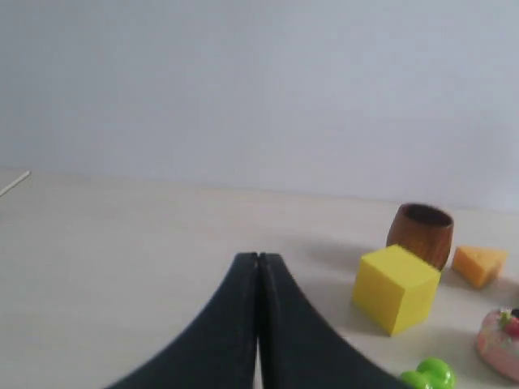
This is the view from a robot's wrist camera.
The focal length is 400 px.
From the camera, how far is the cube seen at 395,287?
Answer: 15.6 inches.
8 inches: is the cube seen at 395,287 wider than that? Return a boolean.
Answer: False
